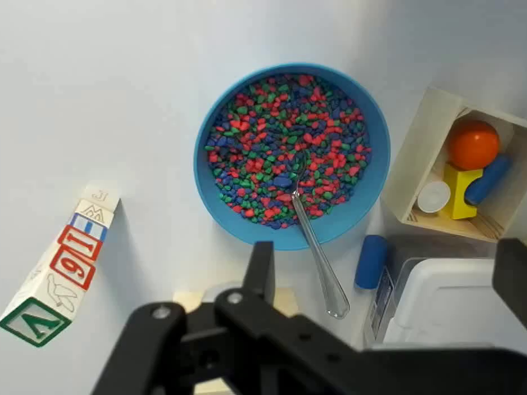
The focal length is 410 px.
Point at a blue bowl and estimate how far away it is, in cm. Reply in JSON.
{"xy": [337, 222], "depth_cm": 41.5}
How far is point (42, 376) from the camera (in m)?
0.506
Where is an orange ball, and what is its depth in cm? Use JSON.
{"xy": [472, 135], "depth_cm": 42.4}
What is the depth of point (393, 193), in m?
0.450
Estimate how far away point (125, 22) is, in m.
0.349
